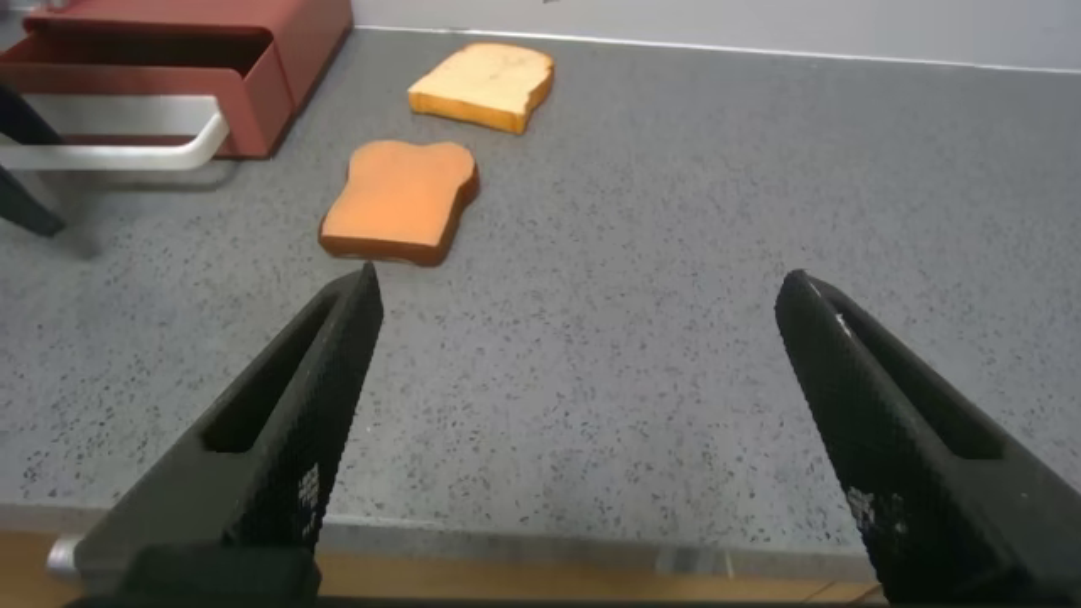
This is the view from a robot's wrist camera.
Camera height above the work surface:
10 inches.
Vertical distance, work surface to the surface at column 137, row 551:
7 inches.
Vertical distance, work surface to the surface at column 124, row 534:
7 inches.
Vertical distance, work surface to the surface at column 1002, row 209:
0 inches.
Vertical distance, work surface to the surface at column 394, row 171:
1 inch.
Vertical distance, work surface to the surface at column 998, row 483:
7 inches.
